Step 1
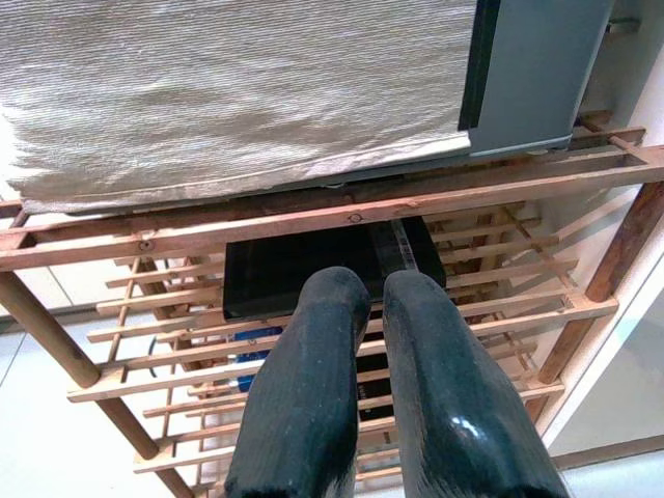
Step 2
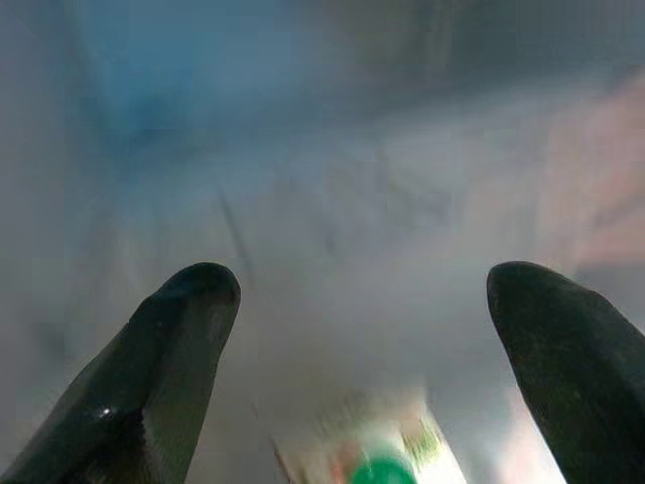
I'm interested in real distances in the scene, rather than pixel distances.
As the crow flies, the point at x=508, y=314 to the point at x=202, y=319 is 6.4 centimetres.
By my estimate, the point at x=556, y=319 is 7.4 centimetres from the camera.
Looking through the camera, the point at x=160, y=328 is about 6.8 centimetres away.
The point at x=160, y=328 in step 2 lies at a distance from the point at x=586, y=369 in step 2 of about 6.9 centimetres.
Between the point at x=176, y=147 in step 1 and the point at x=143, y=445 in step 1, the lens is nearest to the point at x=176, y=147 in step 1.
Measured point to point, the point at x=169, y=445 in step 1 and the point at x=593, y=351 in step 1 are 60.2 centimetres apart.
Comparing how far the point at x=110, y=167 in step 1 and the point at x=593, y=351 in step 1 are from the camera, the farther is the point at x=593, y=351 in step 1.
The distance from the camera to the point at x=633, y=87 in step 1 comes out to 41.4 centimetres.
